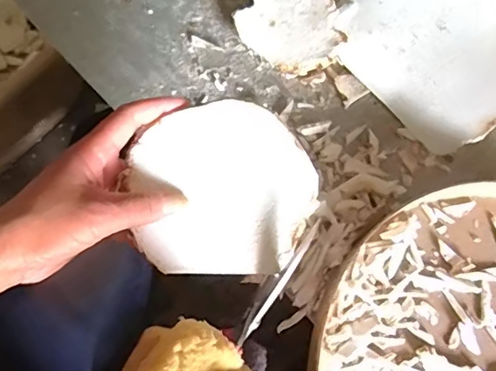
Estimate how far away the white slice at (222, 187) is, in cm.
34.1
